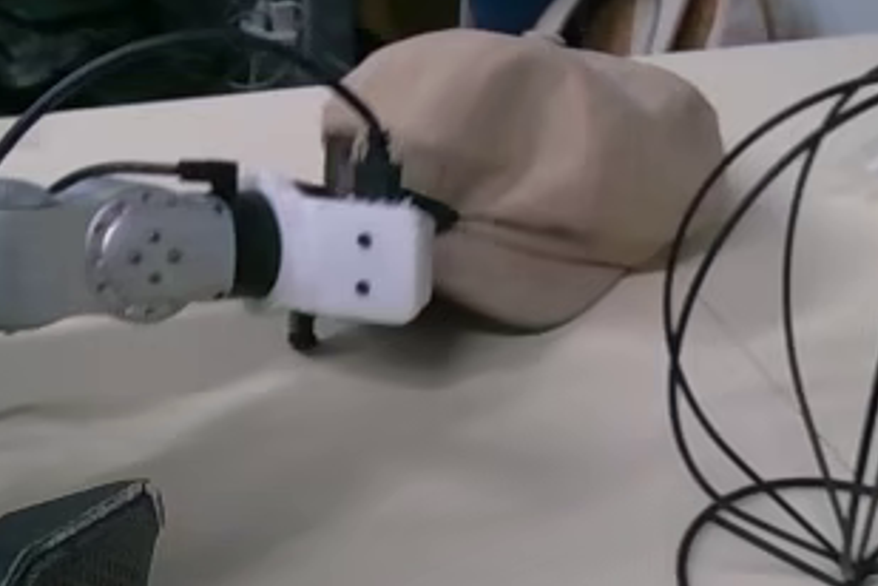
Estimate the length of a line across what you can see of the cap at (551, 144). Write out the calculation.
True size ≈ 13.4 cm
Edge pixels: (506, 37), (612, 286)
Size in the image = √((612 − 506)² + (286 − 37)²) = 271 px
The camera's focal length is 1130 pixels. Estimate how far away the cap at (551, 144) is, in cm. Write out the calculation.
Distance from the camera = focal length × true size / size in the image = 1130 × 13.4 / 271 = 55.9 cm
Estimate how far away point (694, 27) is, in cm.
117.4
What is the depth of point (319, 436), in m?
0.479
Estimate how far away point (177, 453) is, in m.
0.468
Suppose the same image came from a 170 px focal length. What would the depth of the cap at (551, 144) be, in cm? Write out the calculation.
Distance from the camera = focal length × true size / size in the image = 170 × 13.4 / 271 = 8.4 cm
